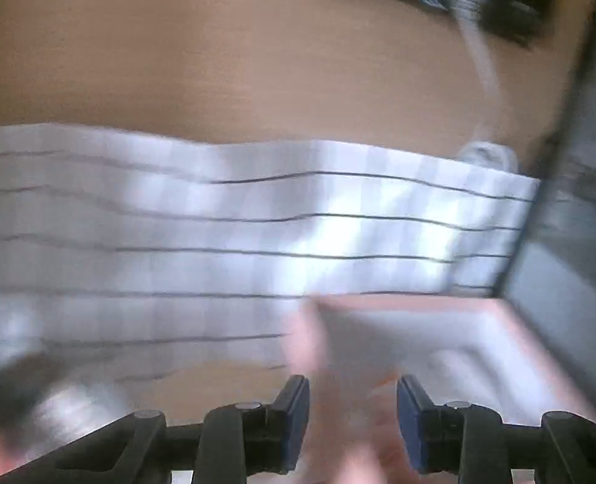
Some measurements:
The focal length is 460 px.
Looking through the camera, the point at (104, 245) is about 34 centimeters away.
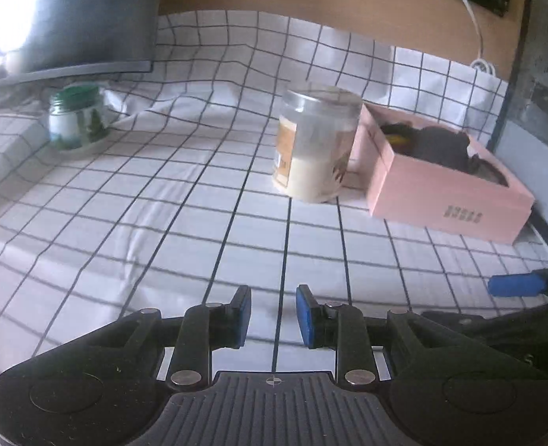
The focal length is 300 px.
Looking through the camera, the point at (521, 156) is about 31 centimeters away.
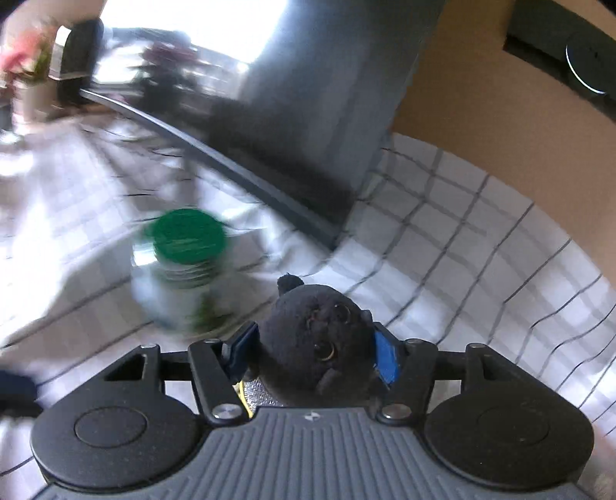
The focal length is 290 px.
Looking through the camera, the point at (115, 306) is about 18 centimeters away.
